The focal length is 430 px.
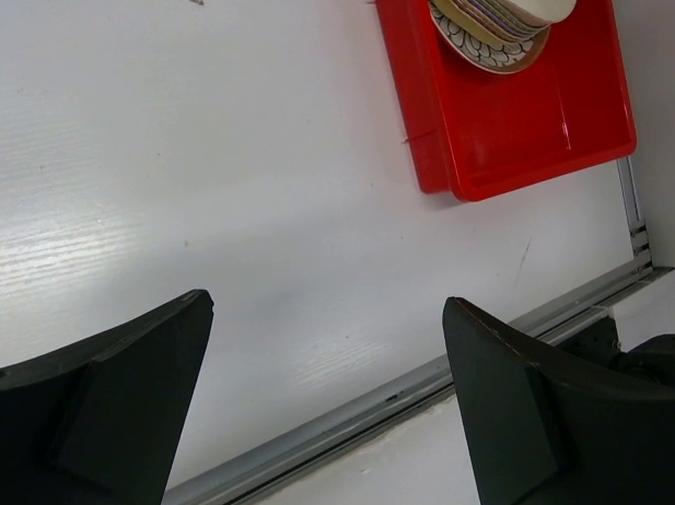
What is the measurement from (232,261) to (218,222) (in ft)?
0.114

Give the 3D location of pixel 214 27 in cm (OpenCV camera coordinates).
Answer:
(-10.3, -18.9, 36.0)

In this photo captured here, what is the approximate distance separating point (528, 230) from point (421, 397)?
0.246 meters

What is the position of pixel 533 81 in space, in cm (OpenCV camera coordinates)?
(24.3, -21.3, 52.8)

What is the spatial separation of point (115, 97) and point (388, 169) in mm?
248

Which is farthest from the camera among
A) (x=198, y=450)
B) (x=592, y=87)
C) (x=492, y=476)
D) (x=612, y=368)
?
(x=592, y=87)

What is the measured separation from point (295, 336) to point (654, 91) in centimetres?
64.5

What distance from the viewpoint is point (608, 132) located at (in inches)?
20.15

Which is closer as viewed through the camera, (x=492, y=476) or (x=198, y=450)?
(x=492, y=476)

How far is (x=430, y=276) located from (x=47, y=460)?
0.412 metres

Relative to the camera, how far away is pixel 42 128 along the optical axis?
0.996 ft

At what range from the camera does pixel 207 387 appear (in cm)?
35.0

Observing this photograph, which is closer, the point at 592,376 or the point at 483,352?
the point at 592,376

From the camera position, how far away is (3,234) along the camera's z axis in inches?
11.50

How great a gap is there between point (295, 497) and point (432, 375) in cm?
18.1

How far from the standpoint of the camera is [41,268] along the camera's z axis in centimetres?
30.1

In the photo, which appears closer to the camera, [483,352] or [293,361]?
[483,352]

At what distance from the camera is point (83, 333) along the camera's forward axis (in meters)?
0.312

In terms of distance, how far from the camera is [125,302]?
0.324 meters

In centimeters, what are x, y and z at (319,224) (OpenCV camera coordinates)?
(-1.6, -2.6, 39.9)

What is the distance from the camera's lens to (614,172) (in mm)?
612

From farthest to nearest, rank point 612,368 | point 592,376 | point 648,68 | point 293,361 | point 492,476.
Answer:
point 648,68 → point 612,368 → point 293,361 → point 492,476 → point 592,376

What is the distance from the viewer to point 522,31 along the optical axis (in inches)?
16.83
